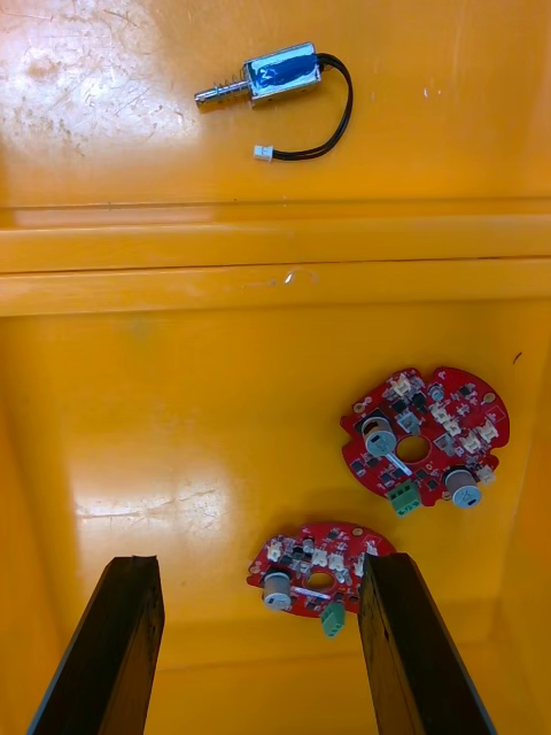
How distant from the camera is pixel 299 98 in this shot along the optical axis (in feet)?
0.658

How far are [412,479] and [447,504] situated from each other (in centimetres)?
3.7

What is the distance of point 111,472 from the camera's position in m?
0.257

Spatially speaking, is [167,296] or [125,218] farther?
[125,218]

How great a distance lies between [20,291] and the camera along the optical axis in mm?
158

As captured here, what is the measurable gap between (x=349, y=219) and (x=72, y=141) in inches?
5.24

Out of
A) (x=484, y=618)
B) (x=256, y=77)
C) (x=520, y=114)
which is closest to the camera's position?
(x=256, y=77)

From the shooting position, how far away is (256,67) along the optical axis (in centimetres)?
18.4

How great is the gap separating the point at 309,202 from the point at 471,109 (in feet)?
0.280

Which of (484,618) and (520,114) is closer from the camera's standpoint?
(520,114)

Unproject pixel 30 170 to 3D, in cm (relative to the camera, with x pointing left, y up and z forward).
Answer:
(10.7, 8.5, 20.4)

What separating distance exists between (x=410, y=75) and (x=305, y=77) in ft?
0.168

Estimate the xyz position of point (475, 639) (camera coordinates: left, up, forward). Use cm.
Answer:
(-15.3, -20.4, 32.2)

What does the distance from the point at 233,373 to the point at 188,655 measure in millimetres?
211

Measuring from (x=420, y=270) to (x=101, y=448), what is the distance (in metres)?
0.191

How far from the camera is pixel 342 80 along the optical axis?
0.199m

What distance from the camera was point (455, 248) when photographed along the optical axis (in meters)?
0.162

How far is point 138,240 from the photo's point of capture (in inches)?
6.09

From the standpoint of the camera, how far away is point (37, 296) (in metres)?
0.159

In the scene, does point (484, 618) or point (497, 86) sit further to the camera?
point (484, 618)

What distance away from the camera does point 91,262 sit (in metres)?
0.156

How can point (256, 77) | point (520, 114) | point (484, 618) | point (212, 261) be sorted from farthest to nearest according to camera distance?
point (484, 618)
point (520, 114)
point (256, 77)
point (212, 261)

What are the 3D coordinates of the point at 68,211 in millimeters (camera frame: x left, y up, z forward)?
(92, 68, 210)
